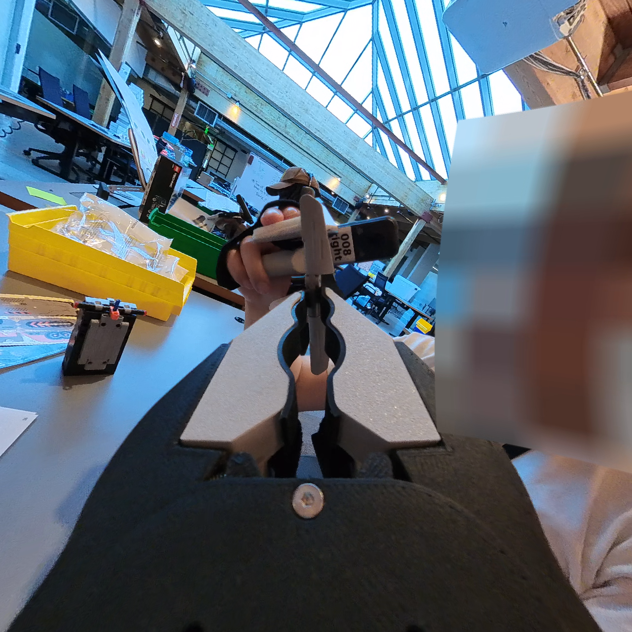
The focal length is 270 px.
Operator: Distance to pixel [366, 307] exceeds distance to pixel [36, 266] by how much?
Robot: about 397 cm
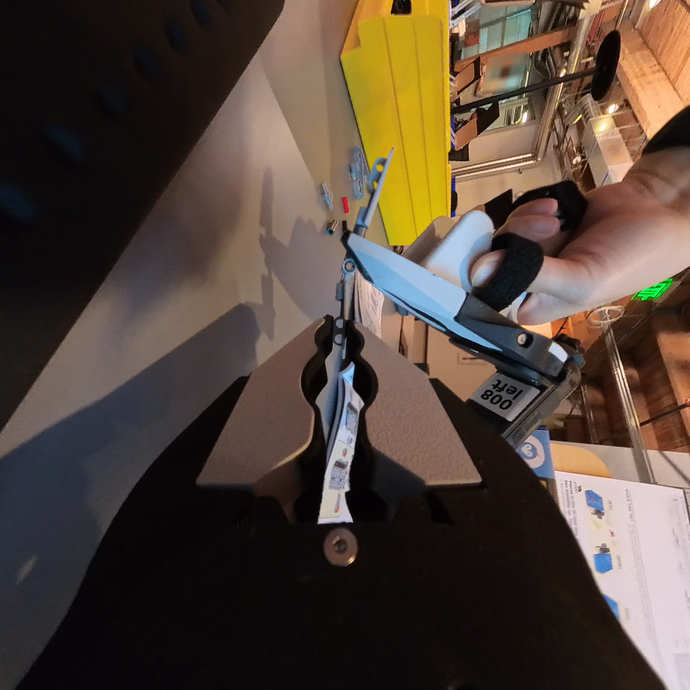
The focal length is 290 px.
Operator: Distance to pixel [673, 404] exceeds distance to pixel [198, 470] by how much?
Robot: about 369 cm
